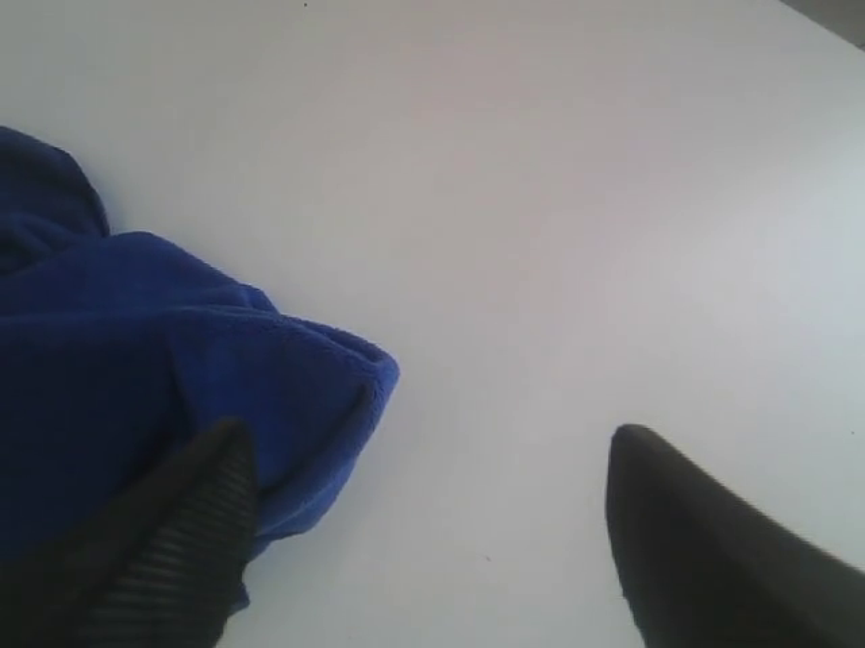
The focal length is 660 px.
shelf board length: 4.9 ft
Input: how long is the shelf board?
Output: the shelf board is 4.9 ft long.
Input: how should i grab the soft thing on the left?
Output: pinch it by an edge or corner and lift gently so it doesn't bunch up.
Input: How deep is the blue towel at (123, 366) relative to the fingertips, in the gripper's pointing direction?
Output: Approximately 0.162 m.
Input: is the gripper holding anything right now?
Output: no, the jaws look open with nothing gripped between them.
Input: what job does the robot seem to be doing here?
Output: it looks like it's about to pick up or fold a piece of blue cloth on a white surface.
